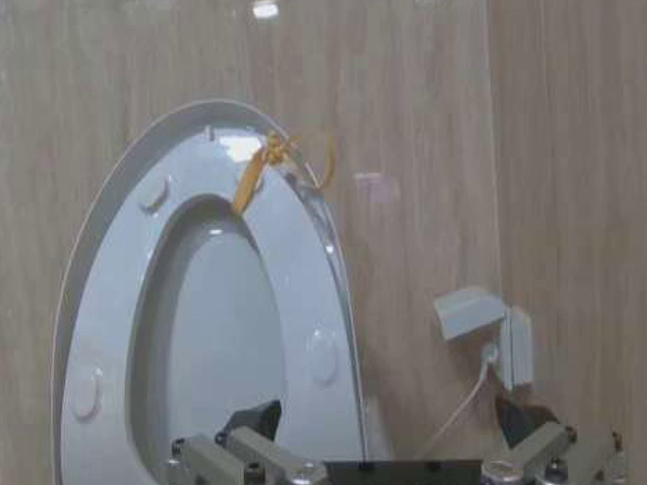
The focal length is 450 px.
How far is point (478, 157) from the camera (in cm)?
88.8
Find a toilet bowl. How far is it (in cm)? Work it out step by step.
Location: (200, 313)
Edge pixels: (54, 357), (354, 341)
Size in pixels = √((354 - 54)² + (357 - 341)²) = 300 px
Physical size ≈ 38.5 cm
Distance from the camera = focal length × physical size / size in pixels = 450 × 38.5 / 300 = 57.8 cm
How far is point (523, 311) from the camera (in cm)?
84.4
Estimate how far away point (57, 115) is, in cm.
85.5
